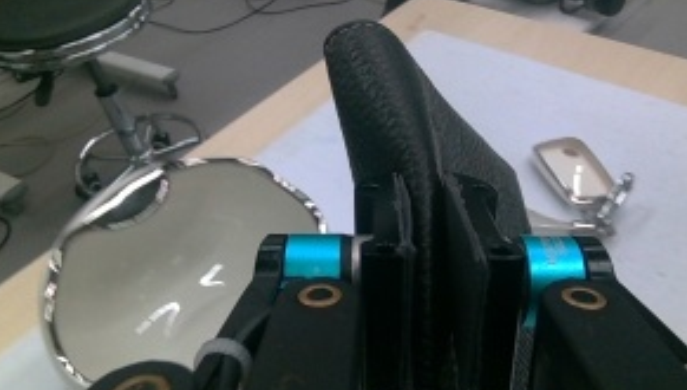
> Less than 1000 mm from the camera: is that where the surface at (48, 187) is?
no
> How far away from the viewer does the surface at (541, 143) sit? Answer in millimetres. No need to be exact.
386 mm
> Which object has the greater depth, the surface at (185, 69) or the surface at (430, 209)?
the surface at (185, 69)
